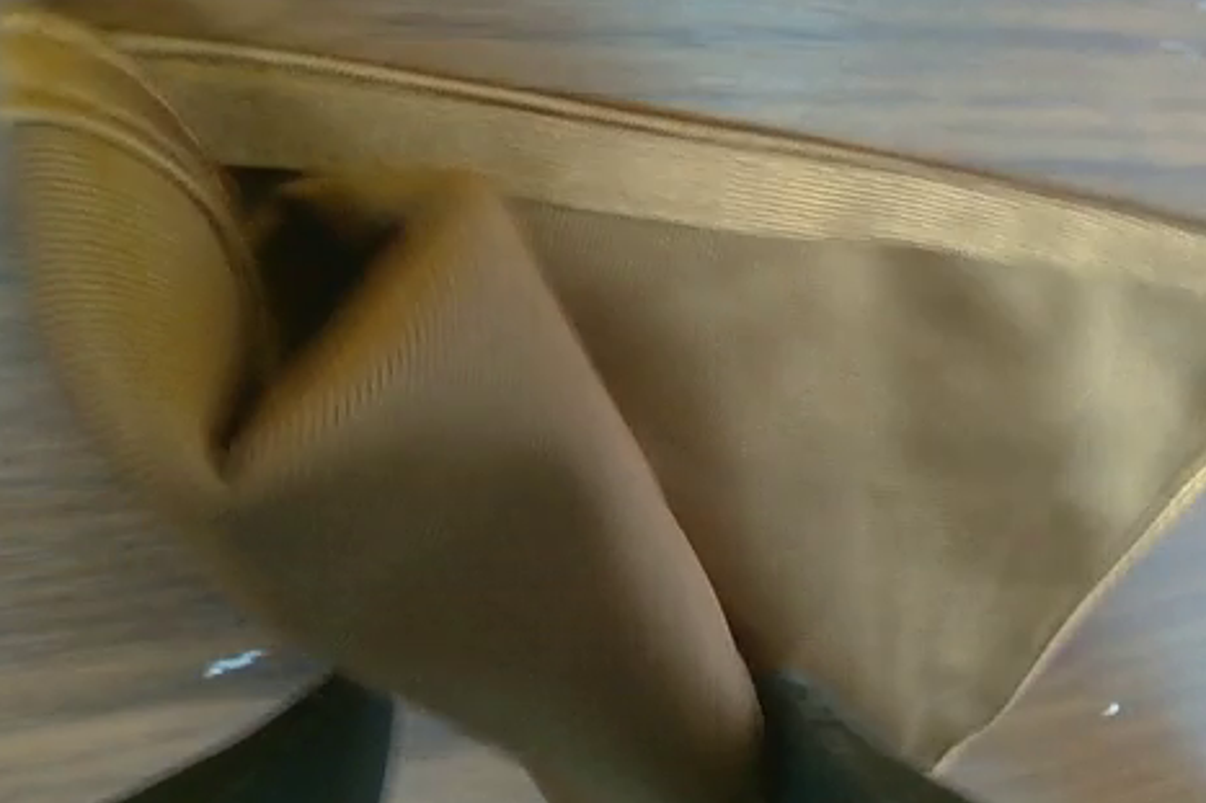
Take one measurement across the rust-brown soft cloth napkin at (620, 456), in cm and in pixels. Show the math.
Physical size ≈ 8.5 cm
Edges: (541, 787), (702, 121)
Apparent size = √((702 − 541)² + (787 − 121)²) = 685 px
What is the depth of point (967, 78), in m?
0.11
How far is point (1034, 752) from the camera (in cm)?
25.7
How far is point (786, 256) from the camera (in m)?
0.12
